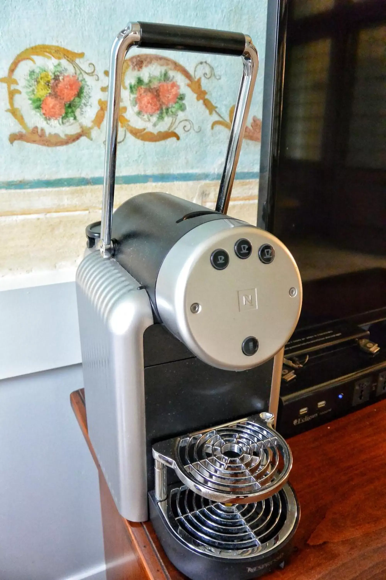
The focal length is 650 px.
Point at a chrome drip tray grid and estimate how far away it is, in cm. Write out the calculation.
Location: (231, 523)
Opposite edges: (165, 518), (295, 526)
Size in the image = √((295 − 165)² + (526 − 518)²) = 130 px
Real size ≈ 12.9 cm
Distance = focal length × real size ÷ size in the image = 650 × 12.9 ÷ 130 = 64.5 cm
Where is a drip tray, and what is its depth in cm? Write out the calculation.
Location: (229, 460)
Opposite edges: (156, 463), (291, 459)
Size in the image = √((291 − 156)² + (463 − 459)²) = 135 px
Real size ≈ 13.3 cm
Distance = focal length × real size ÷ size in the image = 650 × 13.3 ÷ 135 = 64.0 cm
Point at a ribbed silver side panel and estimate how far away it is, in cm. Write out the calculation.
Location: (116, 377)
Opposite edges: (97, 252), (132, 521)
Size in the image = √((132 − 97)² + (521 − 252)²) = 271 px
Real size ≈ 26.8 cm
Distance = focal length × real size ÷ size in the image = 650 × 26.8 ÷ 271 = 64.3 cm
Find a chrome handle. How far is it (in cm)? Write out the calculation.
Location: (113, 121)
Opposite edges: (99, 250), (245, 36)
Size in the image = √((245 − 99)² + (250 − 36)²) = 259 px
Real size ≈ 26.2 cm
Distance = focal length × real size ÷ size in the image = 650 × 26.2 ÷ 259 = 65.8 cm
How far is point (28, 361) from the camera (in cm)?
87.4
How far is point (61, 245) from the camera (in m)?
0.86
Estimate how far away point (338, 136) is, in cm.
82.1
